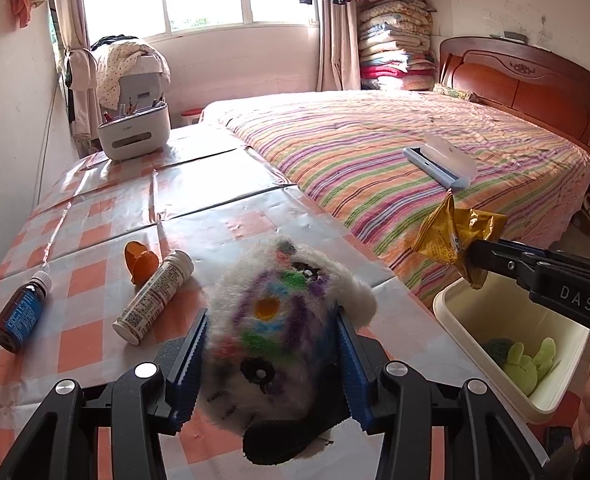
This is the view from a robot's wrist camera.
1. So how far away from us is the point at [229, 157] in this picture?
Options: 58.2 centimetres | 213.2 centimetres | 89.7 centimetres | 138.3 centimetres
58.2 centimetres
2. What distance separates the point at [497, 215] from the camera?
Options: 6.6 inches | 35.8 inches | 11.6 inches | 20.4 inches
6.6 inches
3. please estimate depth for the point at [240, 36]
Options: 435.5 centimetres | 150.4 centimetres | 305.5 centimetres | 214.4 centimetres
214.4 centimetres
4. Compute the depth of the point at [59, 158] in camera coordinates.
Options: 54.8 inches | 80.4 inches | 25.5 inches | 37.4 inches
37.4 inches
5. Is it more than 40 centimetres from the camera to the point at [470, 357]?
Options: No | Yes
No
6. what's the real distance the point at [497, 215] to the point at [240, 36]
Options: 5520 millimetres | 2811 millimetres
2811 millimetres
